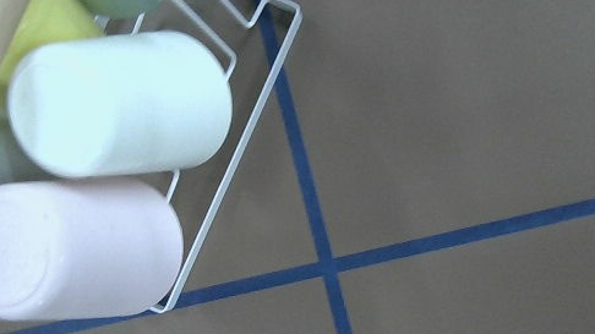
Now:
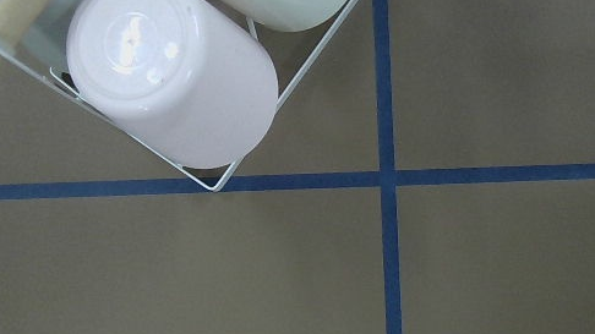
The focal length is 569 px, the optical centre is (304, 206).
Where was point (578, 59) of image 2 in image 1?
[489, 113]
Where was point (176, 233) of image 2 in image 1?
out of view
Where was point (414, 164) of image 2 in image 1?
[350, 249]
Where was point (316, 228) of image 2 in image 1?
[269, 329]
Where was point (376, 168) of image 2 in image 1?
[315, 259]
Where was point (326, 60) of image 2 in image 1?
[247, 166]
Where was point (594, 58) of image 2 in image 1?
[505, 108]
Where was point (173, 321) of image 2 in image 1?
out of view
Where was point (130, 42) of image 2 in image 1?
[3, 254]
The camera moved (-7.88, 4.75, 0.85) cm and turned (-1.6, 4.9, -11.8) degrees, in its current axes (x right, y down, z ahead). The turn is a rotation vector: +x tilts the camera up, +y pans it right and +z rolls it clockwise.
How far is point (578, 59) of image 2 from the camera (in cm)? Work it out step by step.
In image 1: (489, 113)
Lens distortion: small
Without the rotation = (489, 113) rotated by (1.6, -4.9, 11.8) degrees = (454, 133)
Disparity in x = 454 - 578 = -124 px
Pixels from centre = 454 - 304 = 150 px
Depth = (focal length * move right - pixels from centre * move ahead) / disparity = (569 * (-7.88) - 150 * 0.85) / (-124) = (-4483.72 - 127.5) / (-124) = -4611.22 / (-124) = 37.2 cm
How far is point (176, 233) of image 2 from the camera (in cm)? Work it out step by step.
In image 1: out of view, so can't triangulate
Depth by eye: about 37.2 cm
